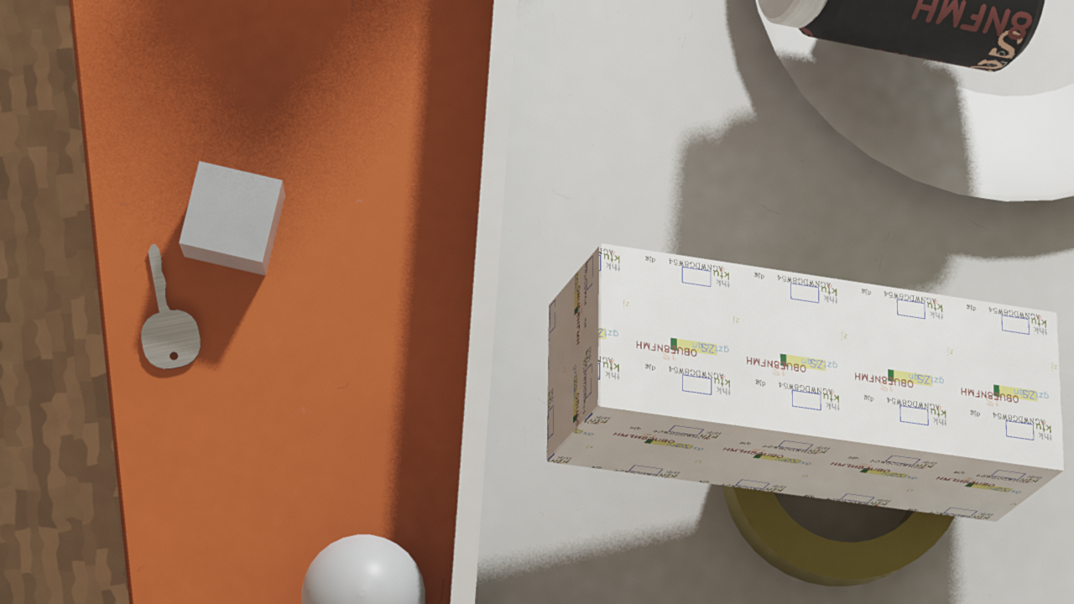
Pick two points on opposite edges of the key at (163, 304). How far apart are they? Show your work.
Actual size ≈ 5.9 cm
Opposite edges: (152, 245), (176, 368)
Apparent size = √((176 - 152)² + (368 - 245)²) = 125 px
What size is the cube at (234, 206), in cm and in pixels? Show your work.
Actual size ≈ 4.5 cm
Opposite edges: (221, 264), (243, 171)
Apparent size = √((243 - 221)² + (264 - 171)²) = 96 px
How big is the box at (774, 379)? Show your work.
Actual size ≈ 22.7 cm
Opposite edges: (548, 349), (1061, 417)
Apparent size = √((1061 - 548)² + (417 - 349)²) = 517 px
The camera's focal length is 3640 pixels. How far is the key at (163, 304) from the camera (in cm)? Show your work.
Distance = focal length · actual size / apparent size = 3640 · 5.9 / 125 = 171.8 cm
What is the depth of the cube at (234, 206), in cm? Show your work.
Distance = focal length · actual size / apparent size = 3640 · 4.5 / 96 = 170.6 cm
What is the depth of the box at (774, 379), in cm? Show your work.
Distance = focal length · actual size / apparent size = 3640 · 22.7 / 517 = 159.8 cm
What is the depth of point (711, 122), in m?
1.731
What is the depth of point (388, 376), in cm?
171.0
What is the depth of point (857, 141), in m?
1.709
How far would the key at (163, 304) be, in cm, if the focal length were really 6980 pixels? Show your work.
Distance = focal length · actual size / apparent size = 6980 · 5.9 / 125 = 329.5 cm
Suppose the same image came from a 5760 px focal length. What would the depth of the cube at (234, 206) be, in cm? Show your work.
Distance = focal length · actual size / apparent size = 5760 · 4.5 / 96 = 270.0 cm
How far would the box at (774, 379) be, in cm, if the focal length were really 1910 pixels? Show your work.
Distance = focal length · actual size / apparent size = 1910 · 22.7 / 517 = 83.9 cm
